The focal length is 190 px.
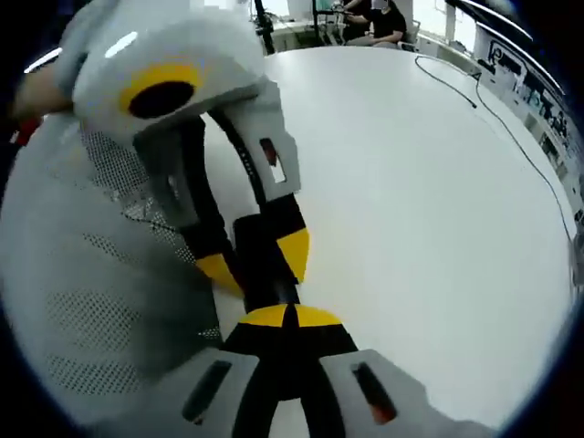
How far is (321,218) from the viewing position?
6.76 inches

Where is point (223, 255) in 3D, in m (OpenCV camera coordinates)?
(-0.041, 0.022, 0.110)

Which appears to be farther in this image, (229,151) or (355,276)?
(229,151)

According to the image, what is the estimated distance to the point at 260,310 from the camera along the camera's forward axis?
96 mm

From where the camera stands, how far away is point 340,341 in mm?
65

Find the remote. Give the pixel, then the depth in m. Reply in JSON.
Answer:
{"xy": [261, 251], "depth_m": 0.137}

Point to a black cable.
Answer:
[498, 118]

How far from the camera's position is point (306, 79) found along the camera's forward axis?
32.4cm

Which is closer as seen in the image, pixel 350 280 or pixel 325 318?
pixel 325 318

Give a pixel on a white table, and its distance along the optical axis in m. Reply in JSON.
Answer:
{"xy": [410, 210], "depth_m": 0.161}

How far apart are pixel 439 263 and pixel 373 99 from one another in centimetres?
27.4

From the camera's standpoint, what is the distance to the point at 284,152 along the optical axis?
9.4 centimetres

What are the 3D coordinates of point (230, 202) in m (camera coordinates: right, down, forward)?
(-0.063, -0.017, 0.197)

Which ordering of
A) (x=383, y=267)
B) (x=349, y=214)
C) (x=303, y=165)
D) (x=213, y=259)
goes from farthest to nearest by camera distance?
(x=303, y=165) > (x=349, y=214) > (x=383, y=267) > (x=213, y=259)

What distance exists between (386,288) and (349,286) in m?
0.031

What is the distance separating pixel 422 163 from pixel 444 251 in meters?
0.110

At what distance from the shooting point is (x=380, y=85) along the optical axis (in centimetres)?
28.8

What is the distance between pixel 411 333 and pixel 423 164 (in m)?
0.185

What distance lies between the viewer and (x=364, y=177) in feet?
0.611

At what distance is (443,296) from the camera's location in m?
0.118
